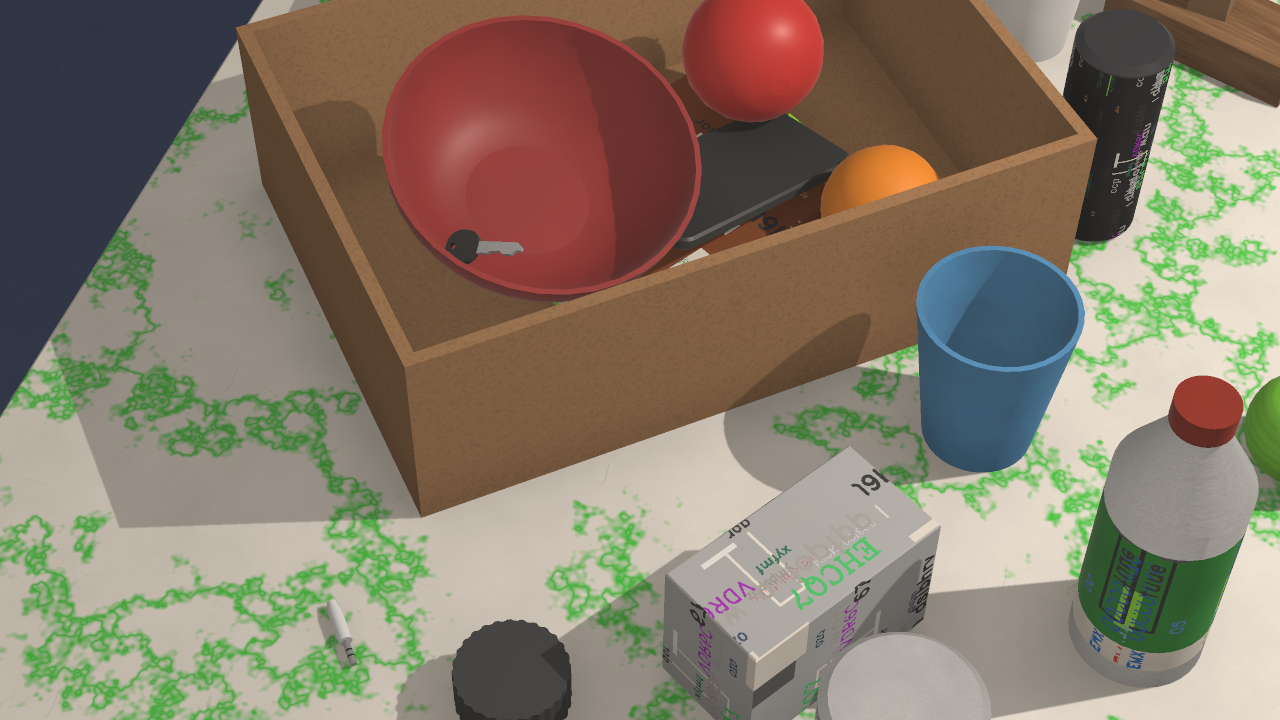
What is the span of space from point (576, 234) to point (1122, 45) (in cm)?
30.5

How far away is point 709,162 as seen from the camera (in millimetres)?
1262

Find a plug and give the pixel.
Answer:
(341,629)

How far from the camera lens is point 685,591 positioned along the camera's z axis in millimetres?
1032

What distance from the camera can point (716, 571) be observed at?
1.039 meters

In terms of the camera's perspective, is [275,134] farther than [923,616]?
Yes

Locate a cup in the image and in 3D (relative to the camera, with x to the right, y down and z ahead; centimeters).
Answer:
(992, 328), at (18.4, -1.6, 118.2)

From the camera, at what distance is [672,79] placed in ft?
4.471

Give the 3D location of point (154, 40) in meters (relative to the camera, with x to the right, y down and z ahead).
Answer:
(-0.582, -0.383, 2.712)

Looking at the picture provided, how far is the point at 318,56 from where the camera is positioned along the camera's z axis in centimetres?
124.6

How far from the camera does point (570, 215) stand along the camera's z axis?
1.218m

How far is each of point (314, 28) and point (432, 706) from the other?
383 millimetres

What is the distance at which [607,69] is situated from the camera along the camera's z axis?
1.224 meters

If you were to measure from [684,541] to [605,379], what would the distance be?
92mm

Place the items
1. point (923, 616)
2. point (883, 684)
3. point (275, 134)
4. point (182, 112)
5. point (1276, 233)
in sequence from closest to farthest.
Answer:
1. point (883, 684)
2. point (923, 616)
3. point (275, 134)
4. point (1276, 233)
5. point (182, 112)

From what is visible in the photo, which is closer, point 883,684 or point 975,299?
point 883,684

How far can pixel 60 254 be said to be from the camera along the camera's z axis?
2.487 metres

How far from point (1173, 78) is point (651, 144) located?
355 mm

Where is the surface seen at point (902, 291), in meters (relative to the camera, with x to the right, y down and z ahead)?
(0.138, -0.036, 1.191)
